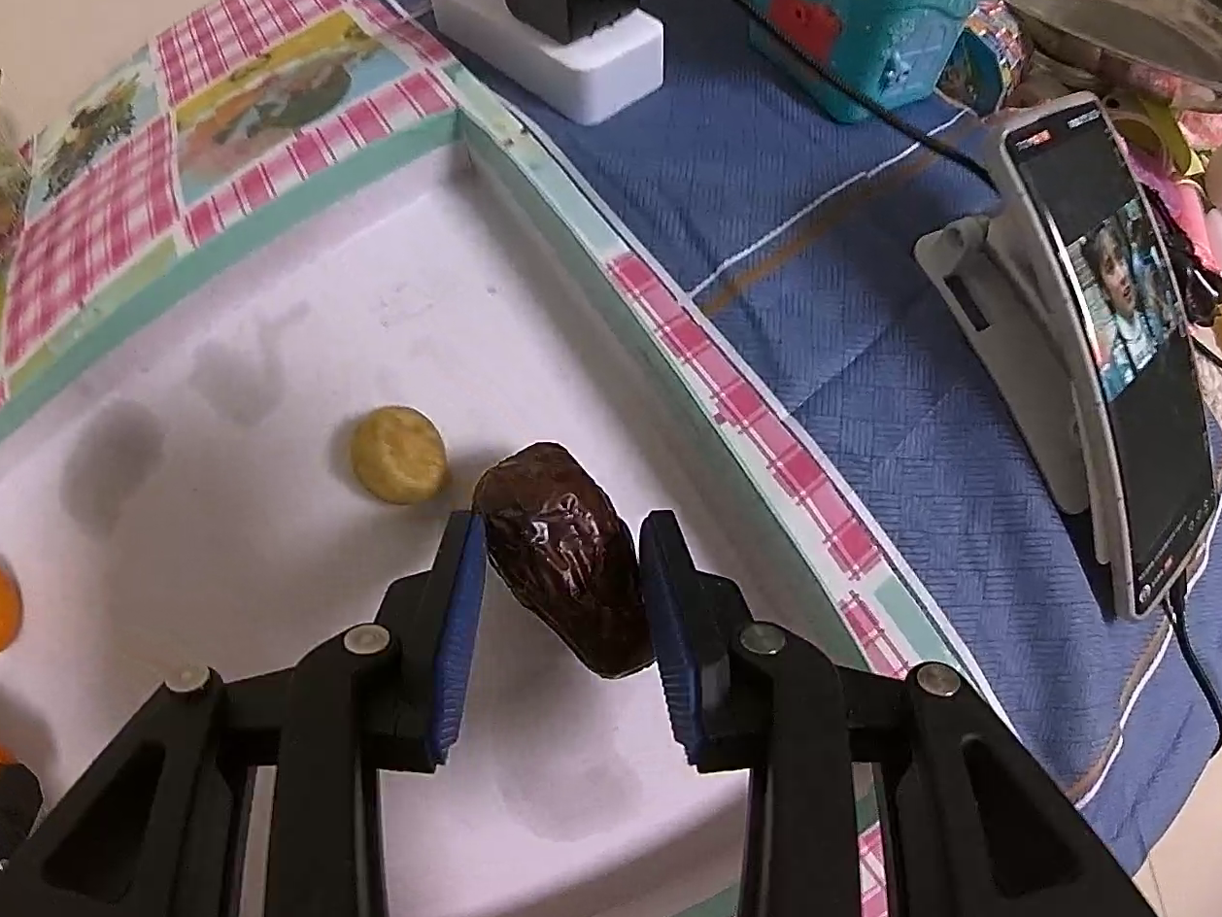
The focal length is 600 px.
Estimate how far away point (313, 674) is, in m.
0.066
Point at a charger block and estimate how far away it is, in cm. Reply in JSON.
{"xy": [560, 19], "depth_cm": 19.0}
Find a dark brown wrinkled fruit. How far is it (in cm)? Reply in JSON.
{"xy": [569, 568], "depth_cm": 11.0}
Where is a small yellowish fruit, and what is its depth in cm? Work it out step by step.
Position in the image: (399, 454)
Edges: (399, 405), (399, 505)
Apparent span = 505 − 405 = 100 px
Physical span ≈ 2.5 cm
Distance from the camera = focal length × physical span / apparent span = 600 × 2.5 / 100 = 15.0 cm
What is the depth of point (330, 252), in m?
0.194
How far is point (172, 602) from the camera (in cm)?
15.0
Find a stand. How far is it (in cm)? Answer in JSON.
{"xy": [1025, 372], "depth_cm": 15.3}
